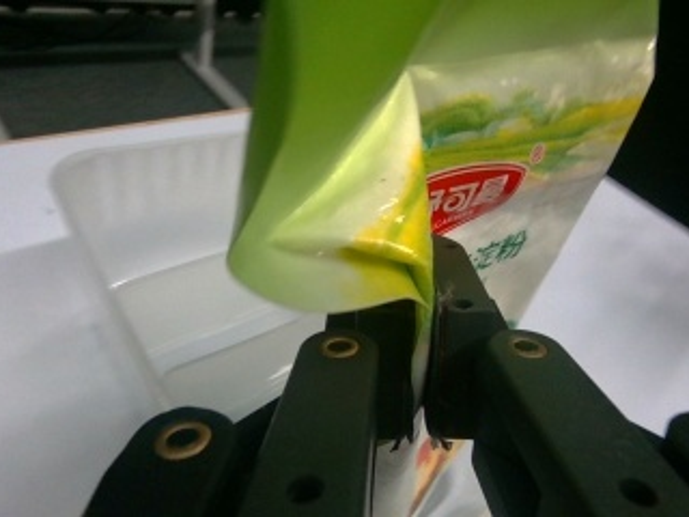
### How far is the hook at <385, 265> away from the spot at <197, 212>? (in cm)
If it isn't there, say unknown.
unknown

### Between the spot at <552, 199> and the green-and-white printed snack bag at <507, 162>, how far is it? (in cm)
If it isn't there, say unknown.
3.9 centimetres

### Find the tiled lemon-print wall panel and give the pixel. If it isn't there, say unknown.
unknown

